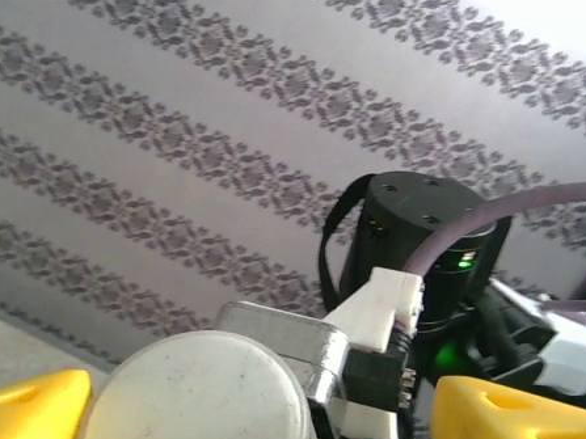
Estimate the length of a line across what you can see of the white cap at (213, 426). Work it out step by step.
Real size ≈ 3.7 cm
Endpoints: (84, 426), (311, 426)
Size in pixels = 311 − 84 = 227 px
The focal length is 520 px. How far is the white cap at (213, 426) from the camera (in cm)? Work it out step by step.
Distance from the camera = focal length × real size ÷ size in pixels = 520 × 3.7 ÷ 227 = 8.5 cm
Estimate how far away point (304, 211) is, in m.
0.703
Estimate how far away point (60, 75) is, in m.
0.684
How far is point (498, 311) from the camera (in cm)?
27.3
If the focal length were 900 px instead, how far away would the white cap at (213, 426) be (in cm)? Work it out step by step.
Distance from the camera = focal length × real size ÷ size in pixels = 900 × 3.7 ÷ 227 = 14.7 cm
